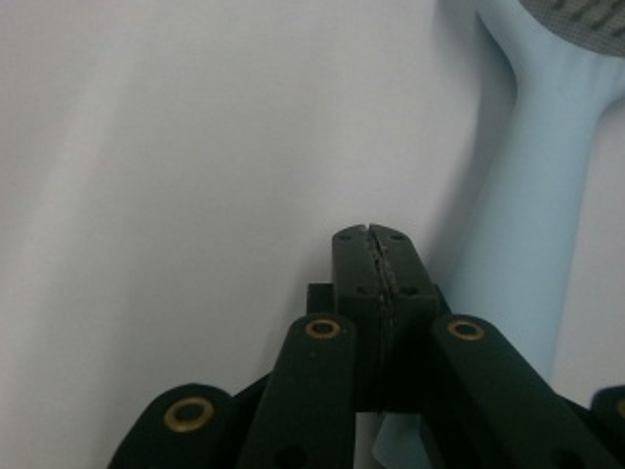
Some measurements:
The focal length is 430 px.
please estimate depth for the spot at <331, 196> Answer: 12.0 cm or so.
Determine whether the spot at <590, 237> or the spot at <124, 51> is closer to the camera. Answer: The spot at <590, 237> is in front.
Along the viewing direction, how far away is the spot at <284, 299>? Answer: Looks like 11.4 cm.
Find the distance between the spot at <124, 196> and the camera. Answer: That's 12.5 cm.
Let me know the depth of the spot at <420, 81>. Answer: Maybe 12.8 cm.
